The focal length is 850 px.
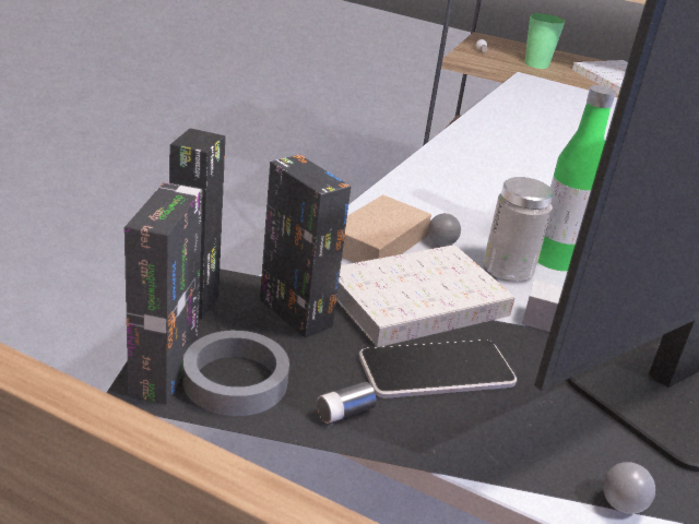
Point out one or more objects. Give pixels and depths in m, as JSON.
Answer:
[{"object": "battery", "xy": [346, 402], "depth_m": 0.782}, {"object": "block", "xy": [542, 306], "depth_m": 0.948}, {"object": "book", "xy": [419, 295], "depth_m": 0.946}]

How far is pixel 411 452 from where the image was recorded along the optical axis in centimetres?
76.8

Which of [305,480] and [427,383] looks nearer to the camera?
[427,383]

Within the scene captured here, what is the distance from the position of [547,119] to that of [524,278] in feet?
1.989

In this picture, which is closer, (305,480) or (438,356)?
(438,356)

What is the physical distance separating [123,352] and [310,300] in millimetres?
1513

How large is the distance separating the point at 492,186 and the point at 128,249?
707mm

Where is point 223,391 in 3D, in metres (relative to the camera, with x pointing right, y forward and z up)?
(-0.115, 0.773, -0.117)

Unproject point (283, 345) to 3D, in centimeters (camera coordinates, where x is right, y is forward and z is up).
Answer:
(-6.8, 88.2, -8.7)

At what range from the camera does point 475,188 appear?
1.267 meters

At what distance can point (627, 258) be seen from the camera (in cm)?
66.7

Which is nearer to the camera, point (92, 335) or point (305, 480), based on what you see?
point (305, 480)

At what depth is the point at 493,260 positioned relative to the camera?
3.412ft

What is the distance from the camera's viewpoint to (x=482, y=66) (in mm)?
1860

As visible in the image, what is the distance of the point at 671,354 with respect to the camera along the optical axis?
2.844ft

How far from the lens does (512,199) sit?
0.994 metres

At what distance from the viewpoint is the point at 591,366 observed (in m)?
0.723

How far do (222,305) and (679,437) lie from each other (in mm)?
485
